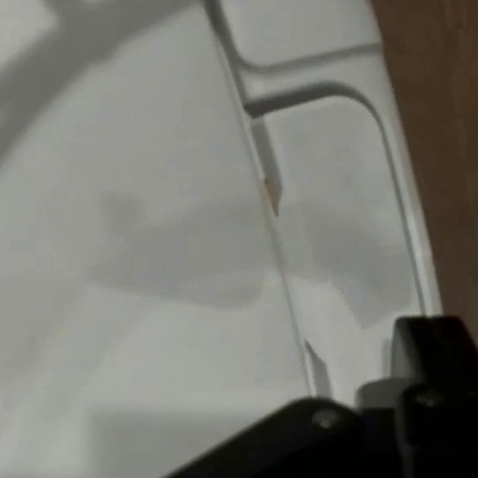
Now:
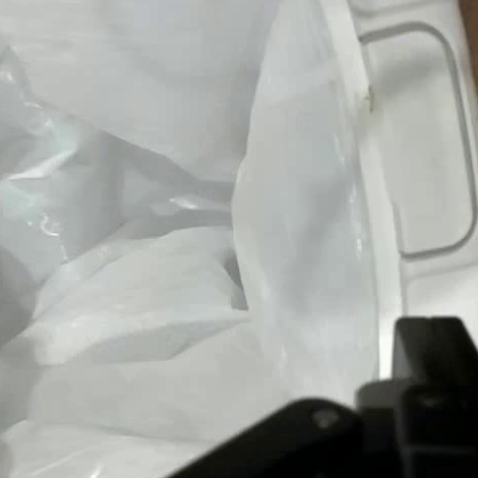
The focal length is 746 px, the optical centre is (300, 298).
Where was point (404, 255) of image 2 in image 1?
hidden
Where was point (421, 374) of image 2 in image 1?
on the gripper
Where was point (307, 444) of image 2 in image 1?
on the gripper
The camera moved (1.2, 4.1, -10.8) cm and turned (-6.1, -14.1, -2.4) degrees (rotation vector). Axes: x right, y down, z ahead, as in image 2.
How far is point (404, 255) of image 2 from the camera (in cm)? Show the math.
Match in image 1: hidden, so can't triangulate
Estimated depth ≈ 29.8 cm
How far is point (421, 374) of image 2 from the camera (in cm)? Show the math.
Match in image 1: it moves with the camera, so can't triangulate
Estimated depth ≈ 14.2 cm
